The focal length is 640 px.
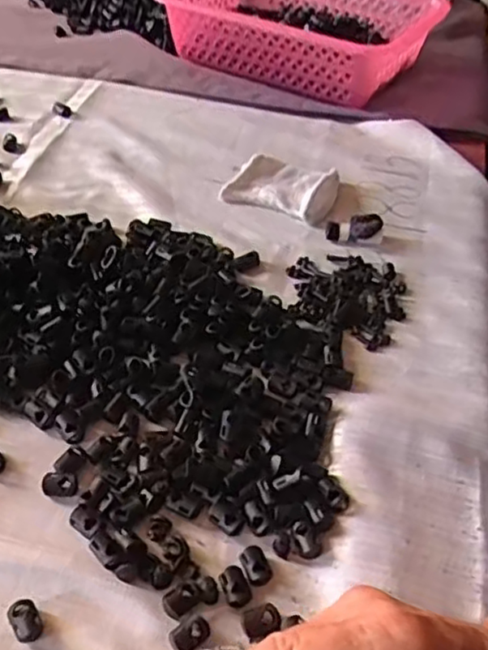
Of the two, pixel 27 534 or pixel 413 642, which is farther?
pixel 27 534

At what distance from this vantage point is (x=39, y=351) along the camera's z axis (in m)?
0.440

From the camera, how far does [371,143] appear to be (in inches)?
25.80

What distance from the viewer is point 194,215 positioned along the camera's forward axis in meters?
0.575

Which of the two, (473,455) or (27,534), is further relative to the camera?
(473,455)

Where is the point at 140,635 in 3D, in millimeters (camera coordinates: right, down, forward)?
(-53, 159, 314)

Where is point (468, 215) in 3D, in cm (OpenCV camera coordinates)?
(19.1, -9.2, 56.8)

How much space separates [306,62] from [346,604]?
0.586m

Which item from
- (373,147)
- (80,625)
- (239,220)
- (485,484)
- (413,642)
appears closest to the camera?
(413,642)

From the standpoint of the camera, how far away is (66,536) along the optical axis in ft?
1.145

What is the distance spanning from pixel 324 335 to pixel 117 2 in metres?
0.608

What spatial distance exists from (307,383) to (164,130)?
1.212ft

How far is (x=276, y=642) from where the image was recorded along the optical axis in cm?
21.8

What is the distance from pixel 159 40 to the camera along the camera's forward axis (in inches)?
31.91

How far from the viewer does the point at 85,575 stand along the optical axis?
13.05 inches

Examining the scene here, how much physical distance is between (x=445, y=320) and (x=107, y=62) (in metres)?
0.516

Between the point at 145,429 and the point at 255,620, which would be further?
the point at 145,429

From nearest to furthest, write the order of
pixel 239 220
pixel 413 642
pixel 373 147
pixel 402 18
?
pixel 413 642 → pixel 239 220 → pixel 373 147 → pixel 402 18

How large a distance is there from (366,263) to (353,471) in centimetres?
20.2

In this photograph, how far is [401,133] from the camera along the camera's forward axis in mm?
644

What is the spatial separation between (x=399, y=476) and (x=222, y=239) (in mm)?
258

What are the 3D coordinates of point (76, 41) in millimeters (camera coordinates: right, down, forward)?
(-204, -341, 811)

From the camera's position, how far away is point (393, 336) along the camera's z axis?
475 millimetres
